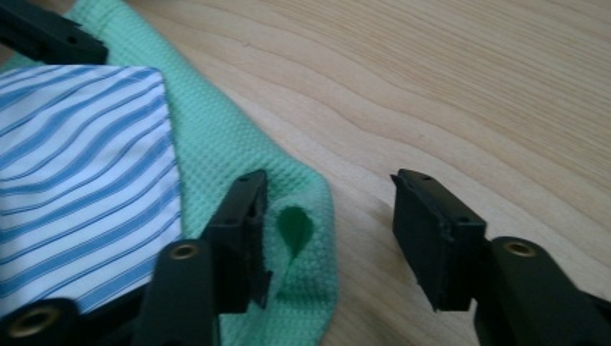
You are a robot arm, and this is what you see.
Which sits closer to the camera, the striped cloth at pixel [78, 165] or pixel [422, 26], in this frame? The striped cloth at pixel [78, 165] sits closer.
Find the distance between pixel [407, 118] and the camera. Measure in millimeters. Somewhere near 128 millimeters.
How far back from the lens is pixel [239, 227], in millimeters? I'd say 62 millimeters.
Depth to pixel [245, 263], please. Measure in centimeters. 6.3 centimeters from the camera.
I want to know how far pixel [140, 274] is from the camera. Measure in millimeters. Estimated at 100 millimeters.
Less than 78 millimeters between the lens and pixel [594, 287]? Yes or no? No
